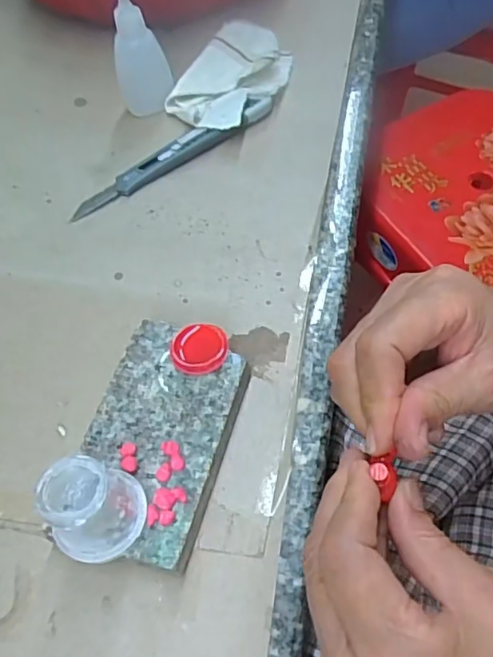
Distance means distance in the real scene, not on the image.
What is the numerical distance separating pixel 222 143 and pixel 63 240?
120mm

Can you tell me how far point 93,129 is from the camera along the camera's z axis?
407mm

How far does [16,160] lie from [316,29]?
25.2 centimetres

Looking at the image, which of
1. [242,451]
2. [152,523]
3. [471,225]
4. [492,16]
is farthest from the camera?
[492,16]

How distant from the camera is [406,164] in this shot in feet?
2.343

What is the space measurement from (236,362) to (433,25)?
2.782 feet

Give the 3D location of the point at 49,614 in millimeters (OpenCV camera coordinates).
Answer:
(-82, 121, 245)

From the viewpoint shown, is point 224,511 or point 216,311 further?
point 216,311

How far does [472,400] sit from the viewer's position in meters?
0.222

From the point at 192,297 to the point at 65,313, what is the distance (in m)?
0.069

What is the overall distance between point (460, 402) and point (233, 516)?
0.115 metres

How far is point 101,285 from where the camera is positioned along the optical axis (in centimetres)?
33.2

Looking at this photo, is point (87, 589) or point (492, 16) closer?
point (87, 589)

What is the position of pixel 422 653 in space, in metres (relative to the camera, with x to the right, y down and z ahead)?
(0.050, 0.092, 0.151)

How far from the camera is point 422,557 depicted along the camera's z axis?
0.626 feet

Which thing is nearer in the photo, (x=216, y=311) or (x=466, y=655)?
(x=466, y=655)

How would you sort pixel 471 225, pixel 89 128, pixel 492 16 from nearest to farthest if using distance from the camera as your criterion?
pixel 89 128 < pixel 471 225 < pixel 492 16

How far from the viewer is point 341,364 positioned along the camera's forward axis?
22.7 centimetres

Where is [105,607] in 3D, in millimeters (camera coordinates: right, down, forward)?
(-59, 119, 245)

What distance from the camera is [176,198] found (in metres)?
0.365

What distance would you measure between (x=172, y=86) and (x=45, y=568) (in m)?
0.310

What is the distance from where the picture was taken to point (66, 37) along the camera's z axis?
1.512ft

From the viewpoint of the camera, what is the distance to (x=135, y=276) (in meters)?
0.333
